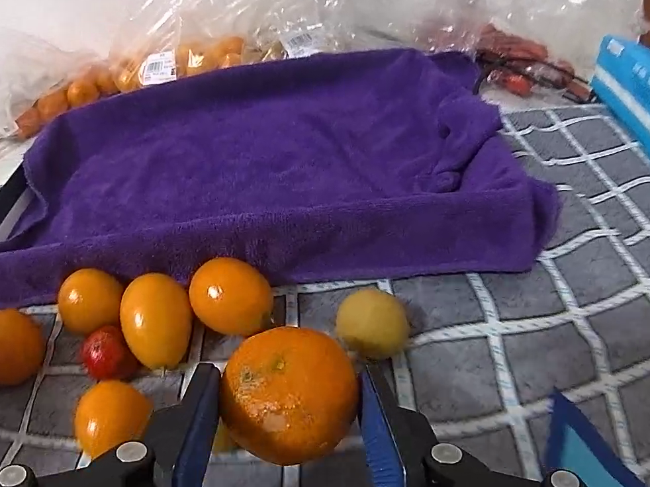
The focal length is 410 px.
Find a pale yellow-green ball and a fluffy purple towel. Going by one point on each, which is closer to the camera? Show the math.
Pale yellow-green ball: pixel (371, 318), depth ≈ 14.6 cm
Fluffy purple towel: pixel (323, 166), depth ≈ 23.9 cm
Comparison: 14.6 < 23.9
Answer: pale yellow-green ball
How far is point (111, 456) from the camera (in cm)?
7.1
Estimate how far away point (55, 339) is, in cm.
18.5
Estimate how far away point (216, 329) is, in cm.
16.5
